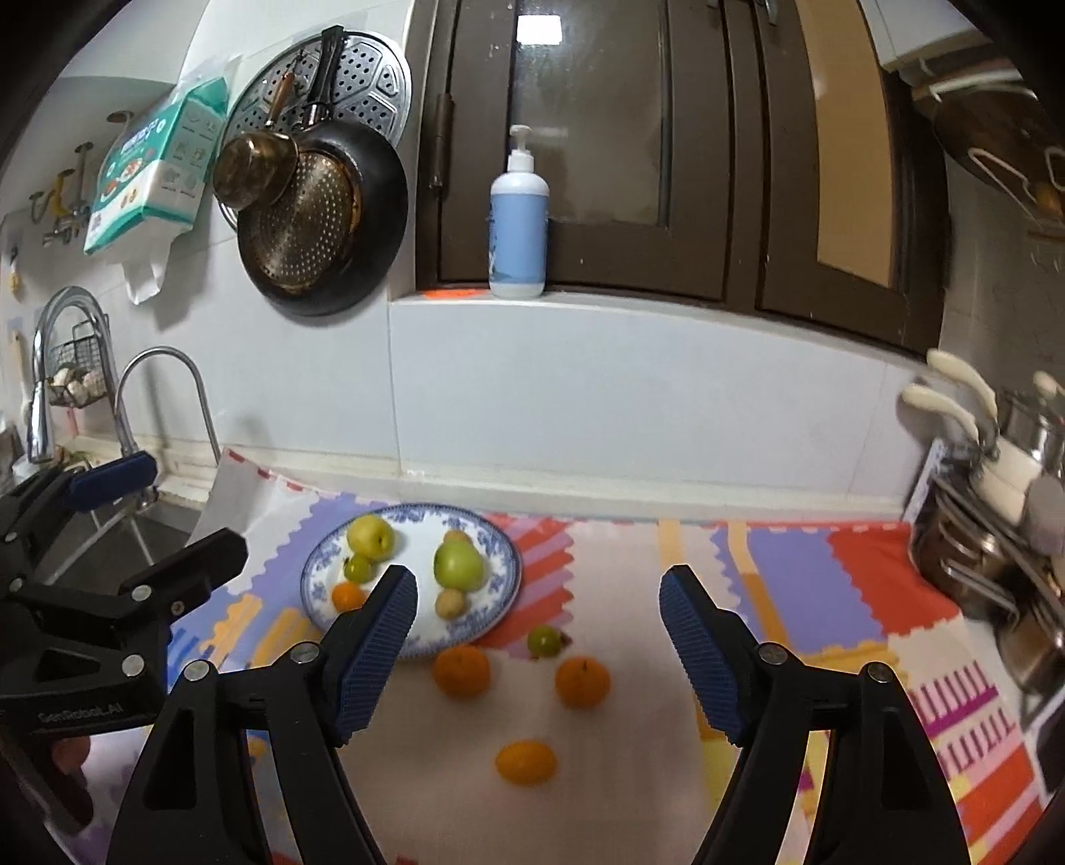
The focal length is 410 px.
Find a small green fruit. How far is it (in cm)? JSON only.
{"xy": [543, 641], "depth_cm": 29.2}
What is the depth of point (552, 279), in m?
0.422
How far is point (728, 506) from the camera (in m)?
0.437
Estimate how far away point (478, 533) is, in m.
0.426
